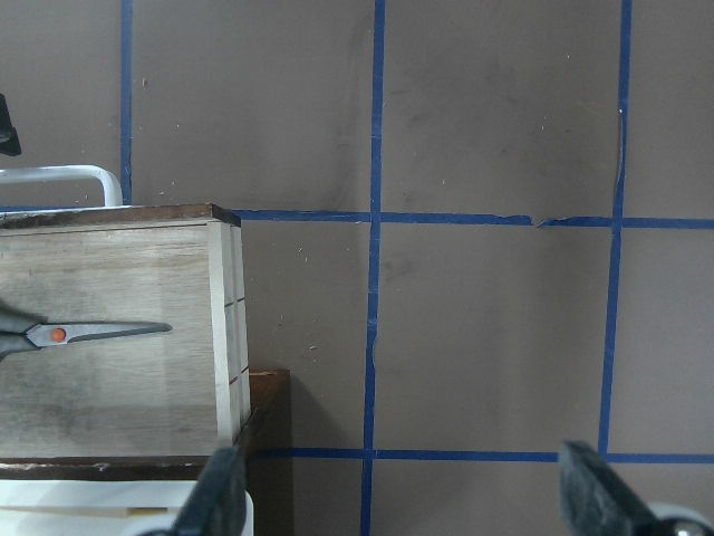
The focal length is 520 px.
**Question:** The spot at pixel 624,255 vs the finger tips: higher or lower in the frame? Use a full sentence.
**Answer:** In the frame, the spot at pixel 624,255 appears higher than the finger tips.

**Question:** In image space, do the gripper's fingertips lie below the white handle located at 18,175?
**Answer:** Yes.

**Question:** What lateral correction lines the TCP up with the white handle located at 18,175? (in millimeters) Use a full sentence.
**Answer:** Centering the tool tip on the white handle located at 18,175 calls for a sideways translation of 250 mm left.

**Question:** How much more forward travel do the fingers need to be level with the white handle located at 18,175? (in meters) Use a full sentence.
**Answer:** The approach-axis offset between the TCP and the white handle located at 18,175 is 0.206 m.

